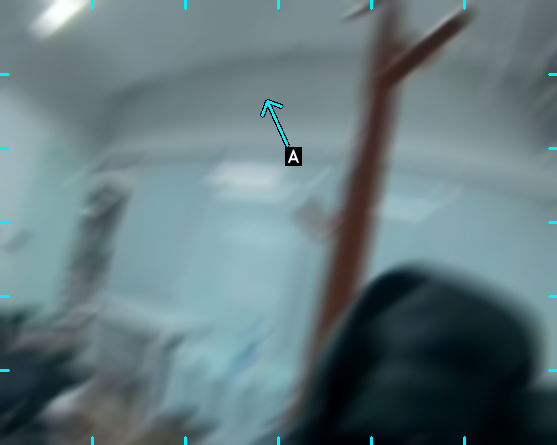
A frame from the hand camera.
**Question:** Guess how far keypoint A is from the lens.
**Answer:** Approximately 2.9 meters

